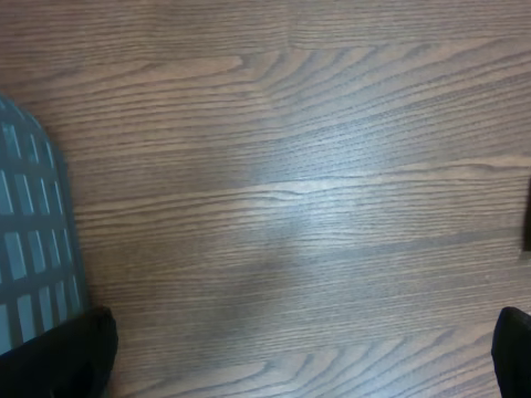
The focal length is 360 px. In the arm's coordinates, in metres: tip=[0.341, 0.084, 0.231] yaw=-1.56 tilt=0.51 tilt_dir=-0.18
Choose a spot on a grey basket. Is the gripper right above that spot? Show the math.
Grey basket: pixel (13, 269)
Going straight down, the gripper lands at: (268, 248)
Offset right in the image ≈ -0.146 m
Offset up in the image ≈ -0.002 m
Image right, in the arm's axes = (cos(yaw), sin(yaw)) = (cos(-1.56), sin(-1.56)) = (0.011, -1.000)
Image up, in the arm's axes = (-sin(yaw), cos(yaw)) = (1.000, 0.011)
Move = offset right × image right + offset up × image up = -0.146 × (0.011, -1.000) + (-0.002) × (1.000, 0.011) = (-0.004, 0.146) m
Goal = tip + move = (0.341, 0.084) + (-0.004, 0.146) = (0.337, 0.230) m
Length of the move = √((-0.004)² + 0.146²) = 0.146 m
Lined up (within 0.02 m)? 0.146 ≥ 0.02, so no
